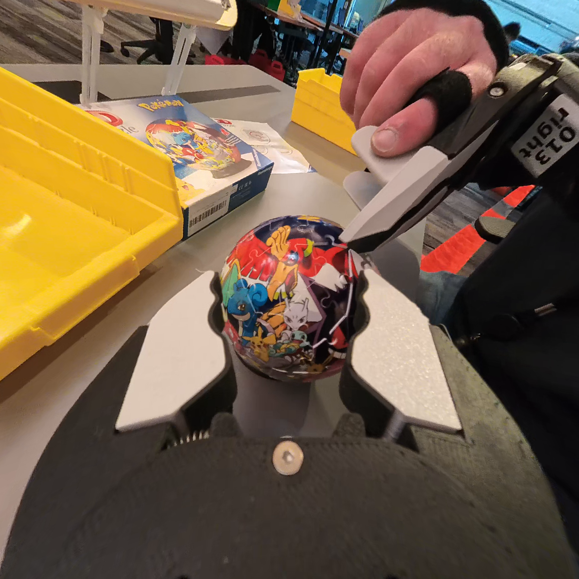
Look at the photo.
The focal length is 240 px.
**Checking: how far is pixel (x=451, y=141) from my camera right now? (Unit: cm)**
Roughly 12.2 centimeters.

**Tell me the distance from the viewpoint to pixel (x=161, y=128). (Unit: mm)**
That's 318 millimeters.

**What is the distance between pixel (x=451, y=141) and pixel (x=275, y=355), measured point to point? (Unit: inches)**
Best guess: 5.7 inches.

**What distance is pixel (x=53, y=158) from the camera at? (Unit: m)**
About 0.238 meters.

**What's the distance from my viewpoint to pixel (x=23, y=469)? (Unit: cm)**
14.6 centimeters.

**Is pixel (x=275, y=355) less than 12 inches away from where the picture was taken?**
Yes.

